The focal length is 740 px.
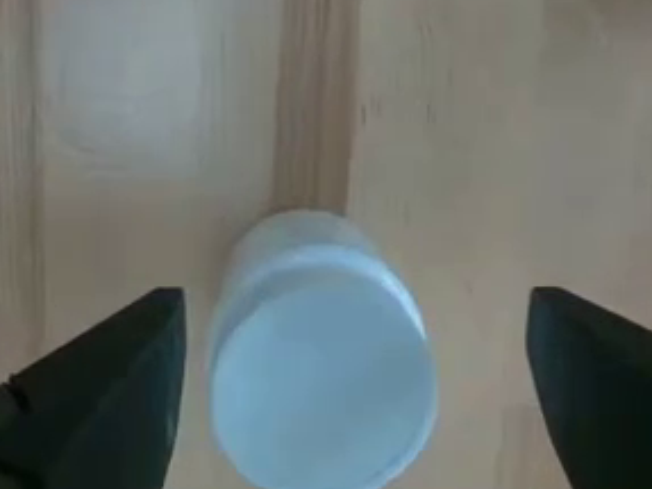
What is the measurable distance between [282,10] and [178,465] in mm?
116

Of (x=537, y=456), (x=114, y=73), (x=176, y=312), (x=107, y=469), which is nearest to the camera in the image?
(x=107, y=469)

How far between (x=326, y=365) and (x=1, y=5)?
11.9cm

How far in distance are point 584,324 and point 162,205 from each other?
11.3 cm

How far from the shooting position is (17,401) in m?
0.07

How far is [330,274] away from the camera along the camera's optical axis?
11.3 cm

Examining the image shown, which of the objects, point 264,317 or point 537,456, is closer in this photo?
point 264,317

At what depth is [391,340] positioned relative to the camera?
0.369ft

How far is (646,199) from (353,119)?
0.08 m

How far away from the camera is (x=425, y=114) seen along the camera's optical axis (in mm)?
179

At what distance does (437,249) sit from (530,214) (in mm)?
25

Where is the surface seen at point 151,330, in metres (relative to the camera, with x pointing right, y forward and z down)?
(-0.021, 0.088, 0.010)

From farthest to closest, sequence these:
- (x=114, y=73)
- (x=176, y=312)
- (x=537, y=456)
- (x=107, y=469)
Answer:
(x=537, y=456)
(x=114, y=73)
(x=176, y=312)
(x=107, y=469)

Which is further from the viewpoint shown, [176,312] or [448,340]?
[448,340]

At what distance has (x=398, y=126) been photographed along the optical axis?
0.588 ft

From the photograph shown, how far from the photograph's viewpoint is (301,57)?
17.4cm

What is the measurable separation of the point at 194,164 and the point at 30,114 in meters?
0.04

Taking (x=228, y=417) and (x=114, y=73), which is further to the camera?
(x=114, y=73)

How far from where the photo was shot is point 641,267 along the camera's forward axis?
0.19 m

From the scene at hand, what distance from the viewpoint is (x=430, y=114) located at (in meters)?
0.18

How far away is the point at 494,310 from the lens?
0.19 m

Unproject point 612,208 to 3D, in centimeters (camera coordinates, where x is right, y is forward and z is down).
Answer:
(7.2, 18.7, -0.9)

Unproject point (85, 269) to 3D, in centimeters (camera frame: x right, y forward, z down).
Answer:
(-5.9, 17.9, 0.6)
